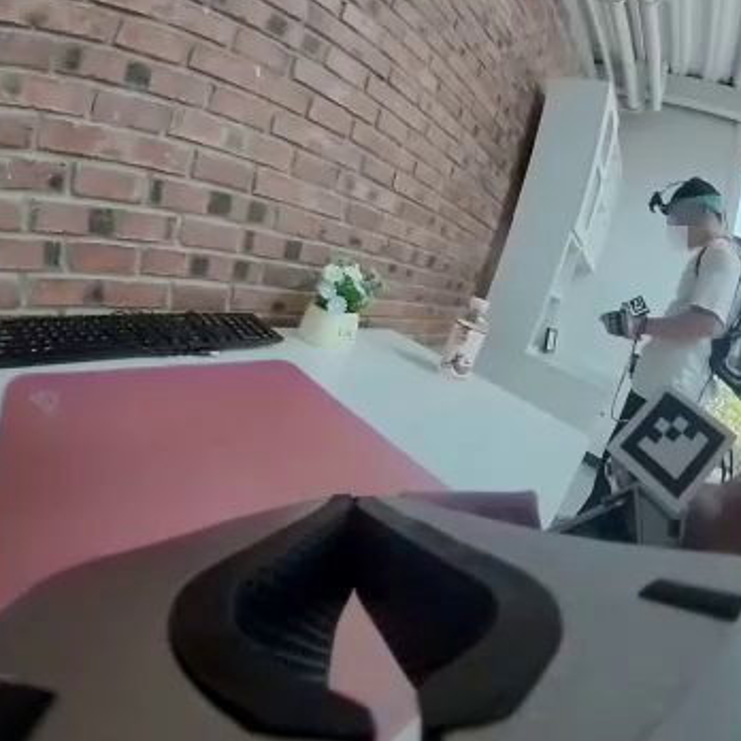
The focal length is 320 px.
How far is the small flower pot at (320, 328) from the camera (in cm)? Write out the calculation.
True span: about 11.6 cm
Edges: (300, 321), (354, 335)
Span in pixels = sqrt((354 - 300)^2 + (335 - 321)^2) = 56 px
Distance = focal length * true span / span in pixels = 320 * 11.6 / 56 = 66.3 cm
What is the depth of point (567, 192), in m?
1.06
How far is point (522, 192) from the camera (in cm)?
118.3
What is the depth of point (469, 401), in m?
0.60
